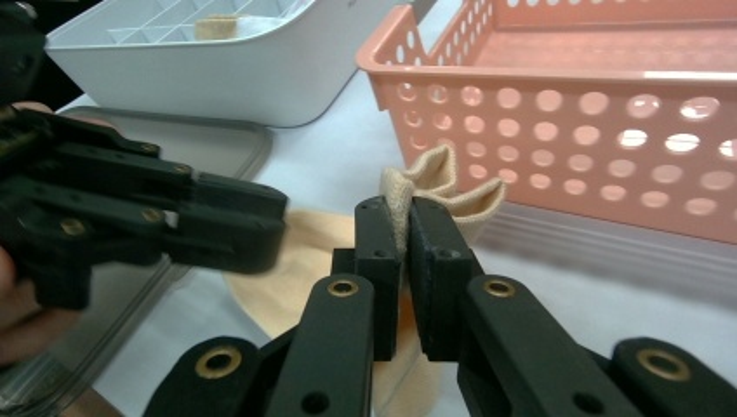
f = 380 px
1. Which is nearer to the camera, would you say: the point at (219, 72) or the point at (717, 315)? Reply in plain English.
The point at (717, 315), I think.
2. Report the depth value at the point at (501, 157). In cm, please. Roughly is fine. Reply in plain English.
Somewhere near 18 centimeters.
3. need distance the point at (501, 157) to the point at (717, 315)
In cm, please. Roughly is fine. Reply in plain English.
About 10 centimeters.
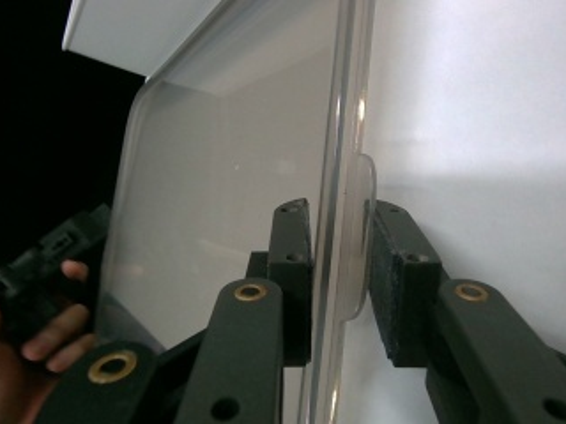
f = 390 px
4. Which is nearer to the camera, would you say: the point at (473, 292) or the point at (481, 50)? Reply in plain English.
The point at (473, 292), I think.
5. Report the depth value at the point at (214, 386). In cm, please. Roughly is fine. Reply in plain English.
Somewhere near 5 centimeters.
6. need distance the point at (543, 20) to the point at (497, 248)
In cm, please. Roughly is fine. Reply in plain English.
About 6 centimeters.
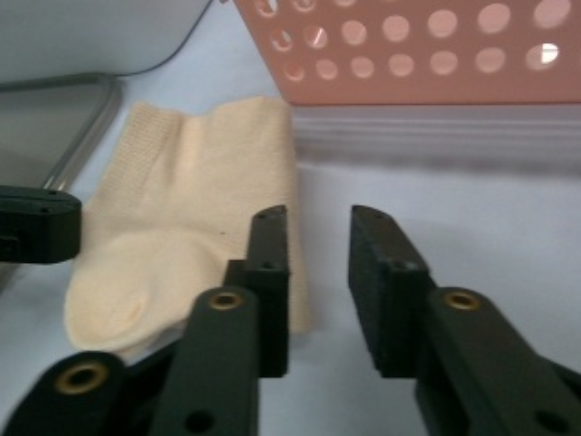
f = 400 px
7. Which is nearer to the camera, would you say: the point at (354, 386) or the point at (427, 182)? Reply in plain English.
The point at (354, 386), I think.
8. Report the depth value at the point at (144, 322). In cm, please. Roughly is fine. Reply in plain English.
Somewhere near 12 centimeters.
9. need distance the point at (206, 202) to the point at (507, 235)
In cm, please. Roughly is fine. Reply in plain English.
About 10 centimeters.
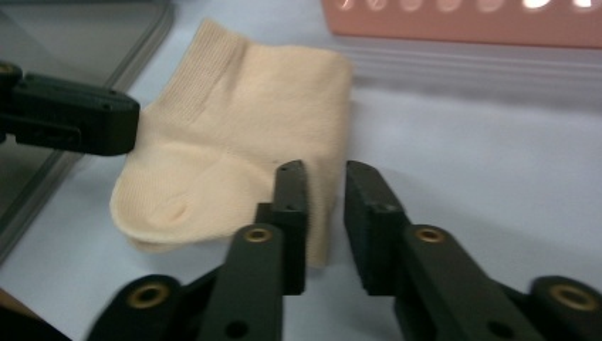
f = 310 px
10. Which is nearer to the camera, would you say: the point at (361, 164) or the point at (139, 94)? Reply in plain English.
The point at (361, 164), I think.
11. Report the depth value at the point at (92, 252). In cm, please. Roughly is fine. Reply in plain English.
Somewhere near 14 centimeters.
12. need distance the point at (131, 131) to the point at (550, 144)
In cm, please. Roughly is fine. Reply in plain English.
About 15 centimeters.
